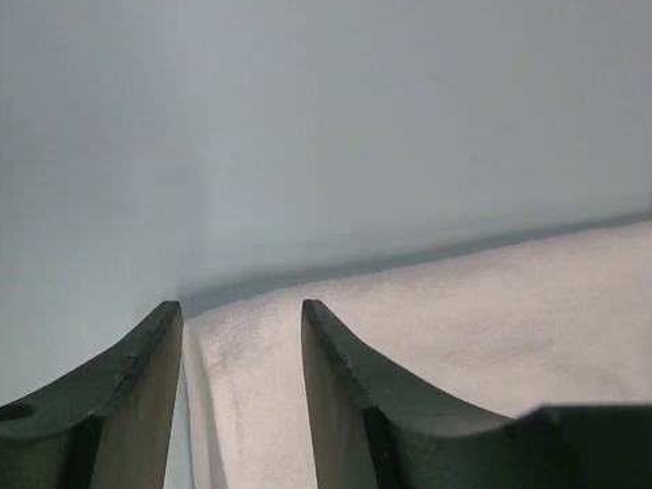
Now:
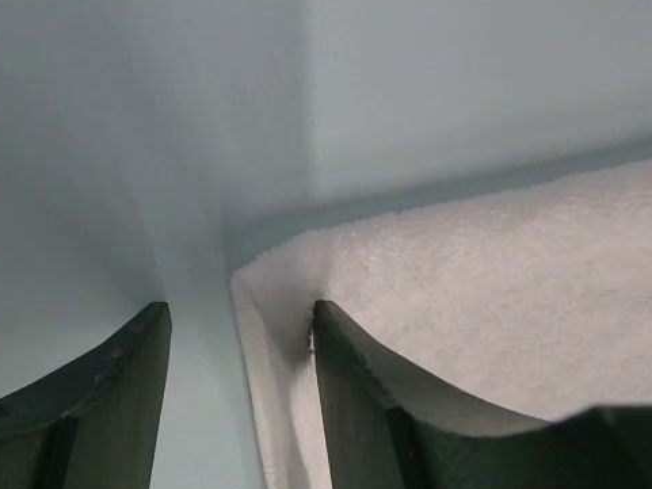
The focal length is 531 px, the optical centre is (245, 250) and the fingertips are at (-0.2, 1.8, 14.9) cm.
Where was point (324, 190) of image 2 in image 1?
[240, 266]
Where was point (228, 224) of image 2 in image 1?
[180, 283]
